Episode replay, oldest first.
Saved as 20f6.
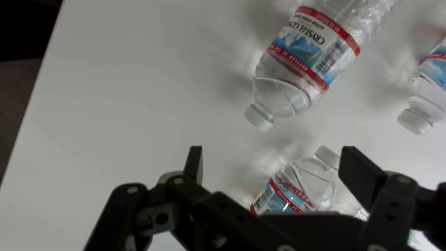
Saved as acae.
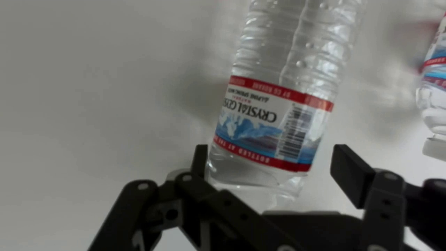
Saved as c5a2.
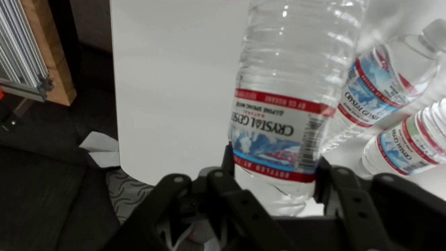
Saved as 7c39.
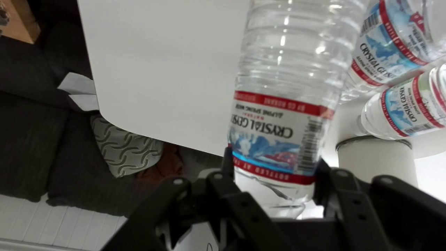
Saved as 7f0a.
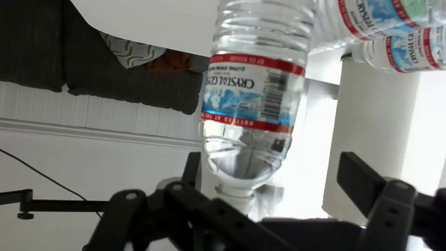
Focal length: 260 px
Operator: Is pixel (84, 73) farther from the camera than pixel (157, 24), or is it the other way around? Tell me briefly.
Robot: Probably pixel (84, 73).
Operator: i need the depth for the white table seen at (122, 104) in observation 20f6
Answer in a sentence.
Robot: The white table seen at (122, 104) in observation 20f6 sits about 0.250 meters away.
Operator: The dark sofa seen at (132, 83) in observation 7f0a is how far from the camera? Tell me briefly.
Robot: Roughly 1.558 meters from the viewpoint.
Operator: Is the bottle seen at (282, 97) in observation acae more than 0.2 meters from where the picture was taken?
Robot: no
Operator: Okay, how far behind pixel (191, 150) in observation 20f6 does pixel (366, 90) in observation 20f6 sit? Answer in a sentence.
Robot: I'd say 0.119 meters.
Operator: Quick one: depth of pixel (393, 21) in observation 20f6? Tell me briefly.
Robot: 0.248 meters.
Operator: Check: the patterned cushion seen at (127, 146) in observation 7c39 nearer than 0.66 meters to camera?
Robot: no
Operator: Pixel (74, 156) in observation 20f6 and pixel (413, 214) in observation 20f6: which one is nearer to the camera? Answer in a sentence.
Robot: It looks like pixel (413, 214) in observation 20f6 is nearer.
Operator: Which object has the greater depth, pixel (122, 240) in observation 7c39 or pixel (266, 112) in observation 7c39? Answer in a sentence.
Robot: Pixel (266, 112) in observation 7c39 is farther.
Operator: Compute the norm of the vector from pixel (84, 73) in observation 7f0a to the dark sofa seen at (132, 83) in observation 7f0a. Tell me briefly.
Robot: About 0.281 meters.
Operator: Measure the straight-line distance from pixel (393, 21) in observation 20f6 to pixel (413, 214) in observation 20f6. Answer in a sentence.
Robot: My estimate is 0.230 meters.
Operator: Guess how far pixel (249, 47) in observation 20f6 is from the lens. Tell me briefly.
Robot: Roughly 0.243 meters from the viewpoint.
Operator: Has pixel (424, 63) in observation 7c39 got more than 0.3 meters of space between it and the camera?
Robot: no
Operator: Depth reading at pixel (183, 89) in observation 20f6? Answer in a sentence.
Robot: I'd estimate 0.251 meters.
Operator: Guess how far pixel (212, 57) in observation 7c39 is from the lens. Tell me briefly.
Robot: Around 0.324 meters.
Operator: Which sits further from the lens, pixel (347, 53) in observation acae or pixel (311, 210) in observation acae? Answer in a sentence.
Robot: The farther one is pixel (311, 210) in observation acae.
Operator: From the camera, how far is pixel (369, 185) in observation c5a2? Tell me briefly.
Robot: Somewhere near 0.120 meters.
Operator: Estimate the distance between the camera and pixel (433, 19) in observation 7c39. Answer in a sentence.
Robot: That's 0.172 meters.
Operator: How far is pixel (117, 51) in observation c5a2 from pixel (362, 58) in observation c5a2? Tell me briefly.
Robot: Roughly 0.267 meters in a straight line.
